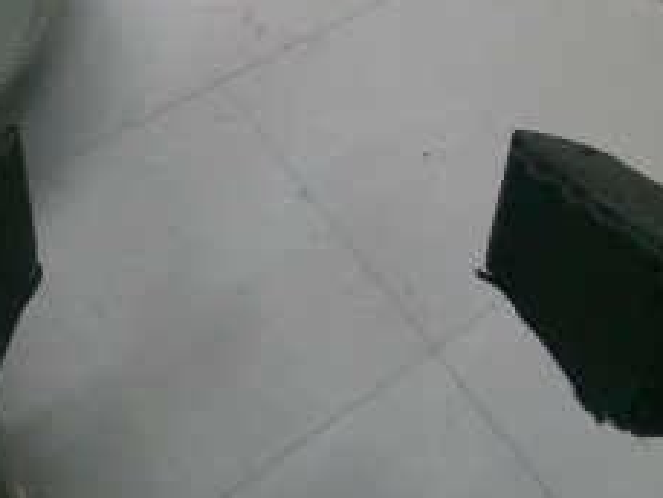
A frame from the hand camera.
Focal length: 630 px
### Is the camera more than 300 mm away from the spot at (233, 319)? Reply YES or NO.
NO

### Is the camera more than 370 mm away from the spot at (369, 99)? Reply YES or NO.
NO

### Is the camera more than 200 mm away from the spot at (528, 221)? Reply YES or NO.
NO

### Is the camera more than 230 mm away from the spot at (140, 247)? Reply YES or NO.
NO

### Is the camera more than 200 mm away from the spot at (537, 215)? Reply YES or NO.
NO

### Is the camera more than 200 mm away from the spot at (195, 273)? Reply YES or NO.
NO

